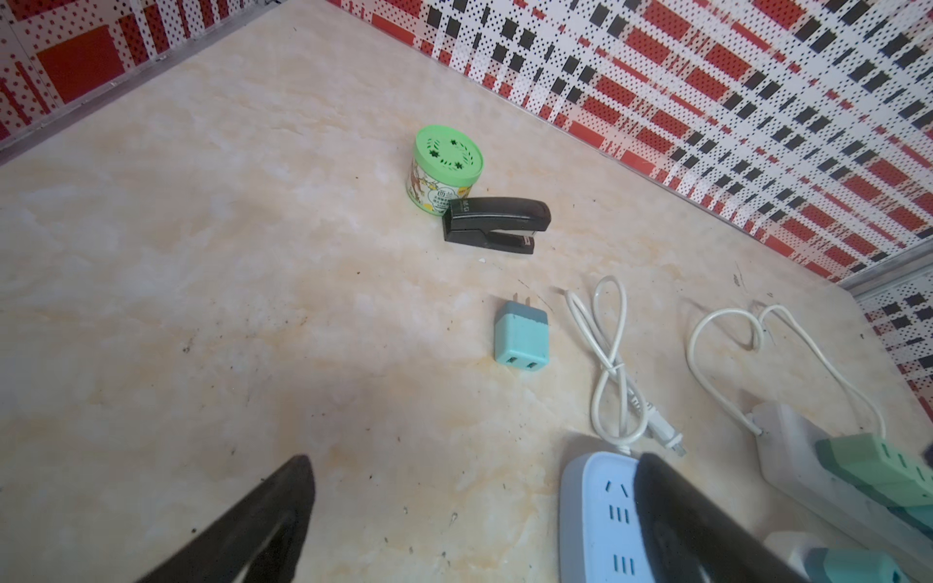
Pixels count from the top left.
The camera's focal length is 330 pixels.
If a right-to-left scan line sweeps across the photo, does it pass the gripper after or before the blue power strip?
after

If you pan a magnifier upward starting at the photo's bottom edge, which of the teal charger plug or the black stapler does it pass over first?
the teal charger plug

